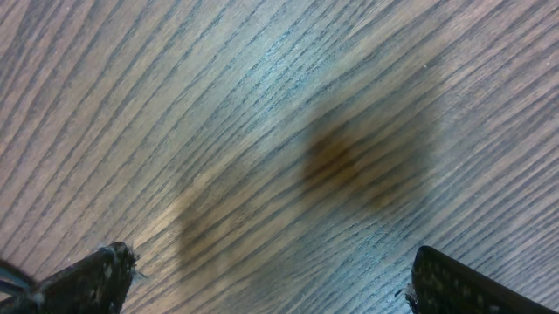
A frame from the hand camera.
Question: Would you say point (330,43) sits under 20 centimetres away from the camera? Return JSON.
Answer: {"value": true}

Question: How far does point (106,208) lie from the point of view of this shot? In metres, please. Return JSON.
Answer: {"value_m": 0.144}

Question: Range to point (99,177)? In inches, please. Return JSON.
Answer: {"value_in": 5.6}

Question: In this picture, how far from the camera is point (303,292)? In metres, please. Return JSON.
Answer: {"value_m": 0.135}

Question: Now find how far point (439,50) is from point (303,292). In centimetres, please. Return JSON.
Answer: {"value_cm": 12.2}

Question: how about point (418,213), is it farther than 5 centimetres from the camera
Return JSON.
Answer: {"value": true}

